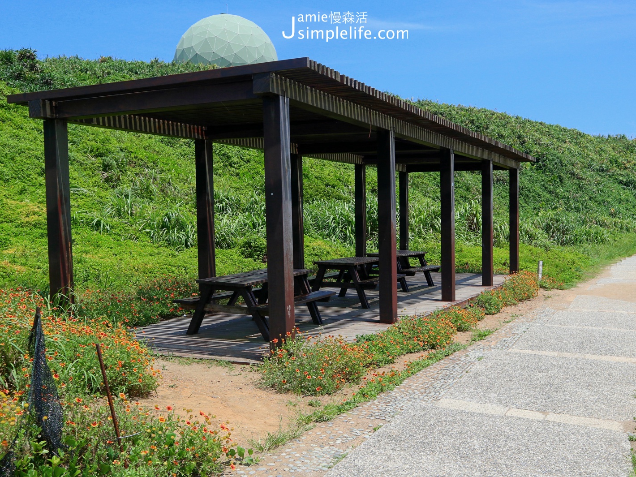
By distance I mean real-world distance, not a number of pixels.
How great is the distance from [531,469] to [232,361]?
3311 millimetres

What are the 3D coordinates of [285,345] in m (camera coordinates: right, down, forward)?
(-0.32, 1.04, 5.55)

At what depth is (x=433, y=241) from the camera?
19.9m

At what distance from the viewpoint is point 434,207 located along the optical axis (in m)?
21.3

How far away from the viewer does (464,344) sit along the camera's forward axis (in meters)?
7.33

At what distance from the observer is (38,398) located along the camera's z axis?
10.1 ft

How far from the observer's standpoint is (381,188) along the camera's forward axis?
7591 mm

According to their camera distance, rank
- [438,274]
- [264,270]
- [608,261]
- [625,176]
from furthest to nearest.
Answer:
[625,176], [608,261], [438,274], [264,270]

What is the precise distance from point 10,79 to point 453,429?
65.9 ft

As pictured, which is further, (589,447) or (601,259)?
(601,259)

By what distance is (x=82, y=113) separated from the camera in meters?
6.56

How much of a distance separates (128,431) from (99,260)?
9.04 meters

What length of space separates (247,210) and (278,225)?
1194cm

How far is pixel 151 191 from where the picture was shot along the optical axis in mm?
17018

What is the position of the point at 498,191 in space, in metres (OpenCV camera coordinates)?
(10.69, -2.78, 33.55)

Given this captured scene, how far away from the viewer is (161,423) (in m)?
3.55

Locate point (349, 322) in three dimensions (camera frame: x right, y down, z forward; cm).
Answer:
(43, 116, 787)

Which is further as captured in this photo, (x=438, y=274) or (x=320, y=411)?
(x=438, y=274)

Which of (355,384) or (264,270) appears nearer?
(355,384)

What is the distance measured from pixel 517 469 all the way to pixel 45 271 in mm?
9423

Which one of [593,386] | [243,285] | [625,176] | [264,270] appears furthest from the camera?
[625,176]

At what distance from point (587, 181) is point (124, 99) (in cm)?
3589

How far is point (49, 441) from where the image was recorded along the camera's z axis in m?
3.05
